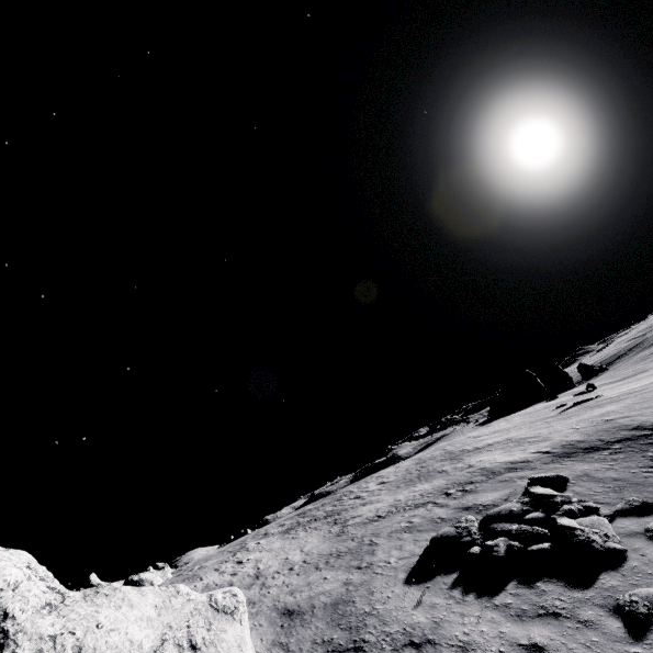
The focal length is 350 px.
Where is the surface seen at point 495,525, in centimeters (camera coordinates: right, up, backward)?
(522, -619, -1084)

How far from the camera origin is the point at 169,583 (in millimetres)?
20255

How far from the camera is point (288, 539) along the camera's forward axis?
2079 cm

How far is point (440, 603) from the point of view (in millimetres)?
8547

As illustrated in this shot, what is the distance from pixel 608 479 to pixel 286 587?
12222 millimetres

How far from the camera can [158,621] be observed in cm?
602

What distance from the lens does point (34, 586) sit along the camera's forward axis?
549 centimetres

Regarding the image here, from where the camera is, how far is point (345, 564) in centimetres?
1282

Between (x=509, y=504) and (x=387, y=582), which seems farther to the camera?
(x=509, y=504)

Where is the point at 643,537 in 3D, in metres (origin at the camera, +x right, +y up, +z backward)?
(7.88, -5.27, -8.76)

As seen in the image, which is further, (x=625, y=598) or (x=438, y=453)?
(x=438, y=453)

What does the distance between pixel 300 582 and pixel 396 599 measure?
16.8ft

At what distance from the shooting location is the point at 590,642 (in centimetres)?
629

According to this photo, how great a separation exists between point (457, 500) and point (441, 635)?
8.88 metres

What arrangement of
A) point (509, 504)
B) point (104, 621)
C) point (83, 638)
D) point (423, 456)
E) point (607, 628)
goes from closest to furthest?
point (83, 638), point (104, 621), point (607, 628), point (509, 504), point (423, 456)

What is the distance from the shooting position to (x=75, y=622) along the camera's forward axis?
211 inches

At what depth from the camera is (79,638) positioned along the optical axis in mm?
5174

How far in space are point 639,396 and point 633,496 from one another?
16.0 meters

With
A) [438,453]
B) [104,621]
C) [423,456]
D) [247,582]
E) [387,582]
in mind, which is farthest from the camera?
[423,456]

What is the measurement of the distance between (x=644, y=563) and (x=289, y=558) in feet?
45.9

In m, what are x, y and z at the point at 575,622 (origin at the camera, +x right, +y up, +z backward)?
(4.85, -5.80, -6.81)

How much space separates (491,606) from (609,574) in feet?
8.87

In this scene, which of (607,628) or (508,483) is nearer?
(607,628)
